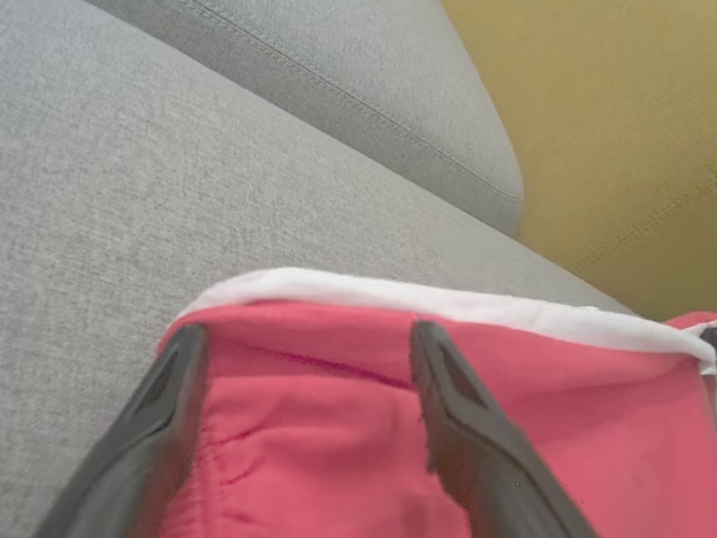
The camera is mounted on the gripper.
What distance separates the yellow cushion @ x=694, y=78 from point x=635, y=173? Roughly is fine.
Just about 110mm.
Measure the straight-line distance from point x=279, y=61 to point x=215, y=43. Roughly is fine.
roughly 52mm
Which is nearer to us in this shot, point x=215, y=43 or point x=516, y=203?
Point x=215, y=43 is nearer the lens.
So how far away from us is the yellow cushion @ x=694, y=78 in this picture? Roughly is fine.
The yellow cushion @ x=694, y=78 sits about 580mm away.
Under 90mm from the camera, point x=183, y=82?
no
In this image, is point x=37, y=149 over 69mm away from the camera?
yes
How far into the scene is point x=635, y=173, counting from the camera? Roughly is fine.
Point x=635, y=173 sits about 594mm away.
